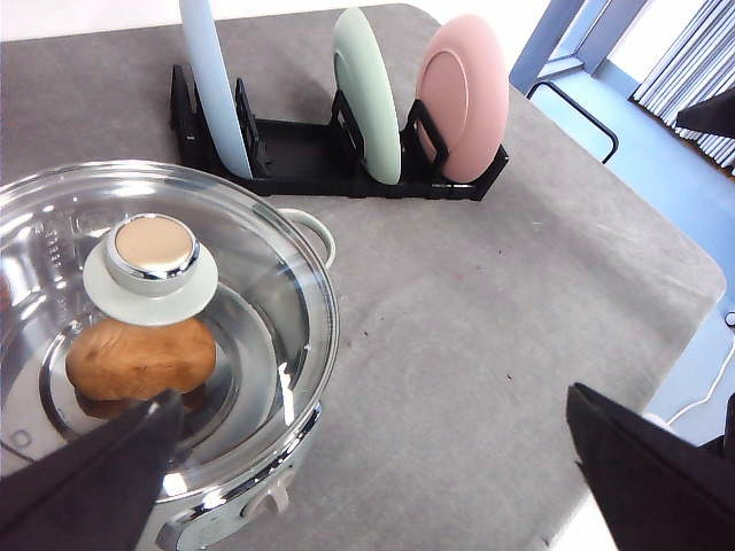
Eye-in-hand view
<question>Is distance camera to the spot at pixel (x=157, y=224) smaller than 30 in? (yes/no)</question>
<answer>yes</answer>
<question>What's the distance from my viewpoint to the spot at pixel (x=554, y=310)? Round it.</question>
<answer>around 26 in</answer>
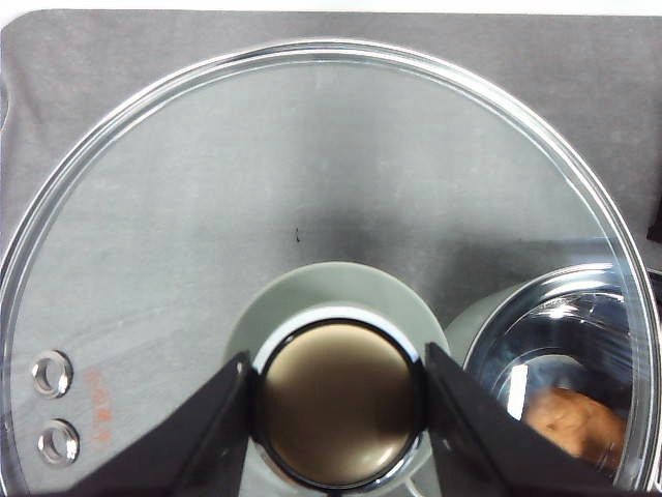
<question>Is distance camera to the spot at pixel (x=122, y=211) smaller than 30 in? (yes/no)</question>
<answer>yes</answer>
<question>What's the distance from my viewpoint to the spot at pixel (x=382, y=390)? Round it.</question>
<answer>around 4 in</answer>
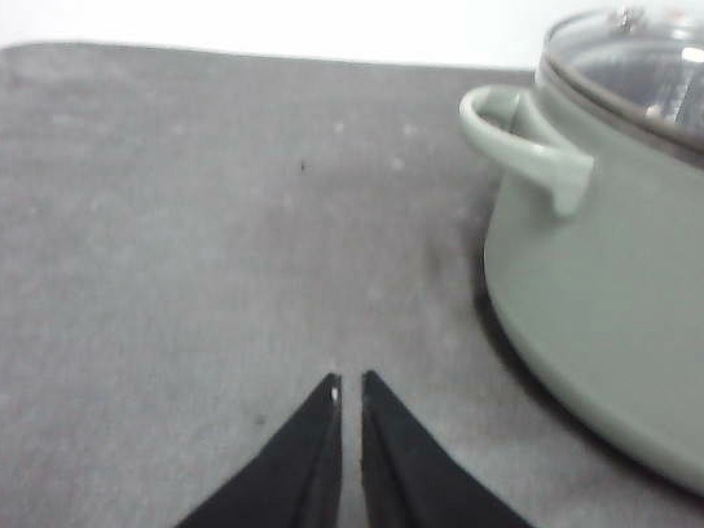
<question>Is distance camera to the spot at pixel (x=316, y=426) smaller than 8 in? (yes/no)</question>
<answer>yes</answer>
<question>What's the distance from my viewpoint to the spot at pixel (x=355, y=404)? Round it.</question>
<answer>around 11 in</answer>
